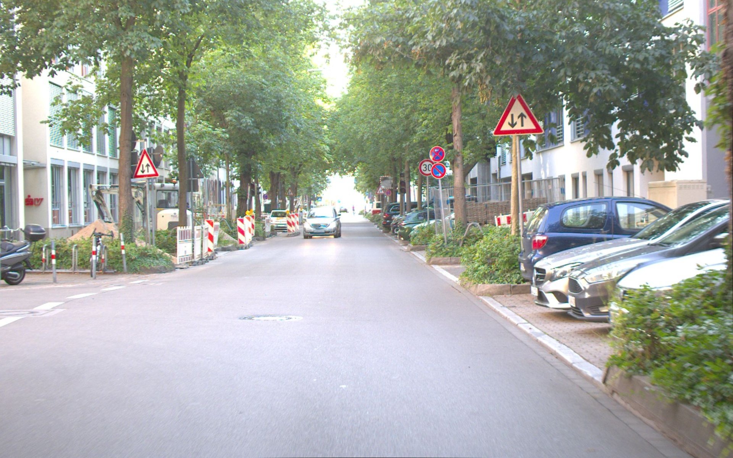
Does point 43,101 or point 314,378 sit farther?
point 43,101

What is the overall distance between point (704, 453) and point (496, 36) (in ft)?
43.8

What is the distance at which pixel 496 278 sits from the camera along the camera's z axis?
71.1ft

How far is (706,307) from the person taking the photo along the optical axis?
9924mm

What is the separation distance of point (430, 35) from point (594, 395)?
13.4m

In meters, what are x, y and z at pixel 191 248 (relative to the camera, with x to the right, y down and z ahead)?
(-4.63, 0.64, 35.04)

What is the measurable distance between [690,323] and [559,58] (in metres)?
11.3

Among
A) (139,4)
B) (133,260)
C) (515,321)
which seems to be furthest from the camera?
(133,260)

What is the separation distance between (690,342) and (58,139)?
1671 inches

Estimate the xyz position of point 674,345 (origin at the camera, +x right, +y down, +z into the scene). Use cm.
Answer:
(214, 84, 904)

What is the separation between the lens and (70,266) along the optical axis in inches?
1257

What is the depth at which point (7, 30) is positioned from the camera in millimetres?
29222

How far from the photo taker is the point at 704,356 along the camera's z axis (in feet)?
28.4

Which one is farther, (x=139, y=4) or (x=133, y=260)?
(x=133, y=260)

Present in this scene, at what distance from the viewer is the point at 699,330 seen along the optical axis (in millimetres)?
9566

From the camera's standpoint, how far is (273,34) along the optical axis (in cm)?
3928

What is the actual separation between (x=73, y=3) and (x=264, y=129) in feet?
83.8

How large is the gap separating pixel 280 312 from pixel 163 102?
2436cm

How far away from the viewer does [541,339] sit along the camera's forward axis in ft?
49.2

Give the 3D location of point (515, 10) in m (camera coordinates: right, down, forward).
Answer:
(2.36, -3.31, 20.38)

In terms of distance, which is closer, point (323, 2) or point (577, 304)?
point (577, 304)

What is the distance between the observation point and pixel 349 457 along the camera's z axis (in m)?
7.83

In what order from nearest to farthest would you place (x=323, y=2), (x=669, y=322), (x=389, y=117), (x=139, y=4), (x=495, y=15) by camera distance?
1. (x=669, y=322)
2. (x=495, y=15)
3. (x=139, y=4)
4. (x=323, y=2)
5. (x=389, y=117)
